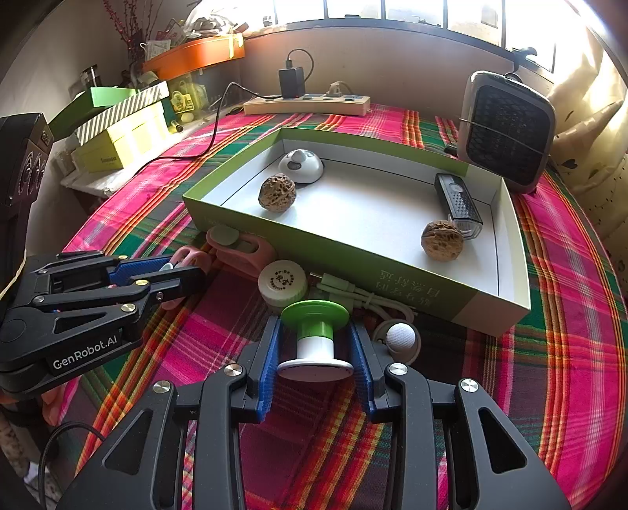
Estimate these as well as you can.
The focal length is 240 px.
1. distance the small white ball at (400, 337) and the power strip at (306, 105)
around 433mm
2. How distant is the surface at (234, 300) from the green-topped white spool at (316, 337)?
around 66mm
3. The power strip at (306, 105) closer than the tray at (334, 251)? Return a boolean.
false
4. Of the round cream tin at (282, 283) and the small white ball at (400, 337), which one is farther from the camera?
the round cream tin
5. Which is closest to the camera between the white round knob at (301, 166) and the green-topped white spool at (316, 337)?
the green-topped white spool
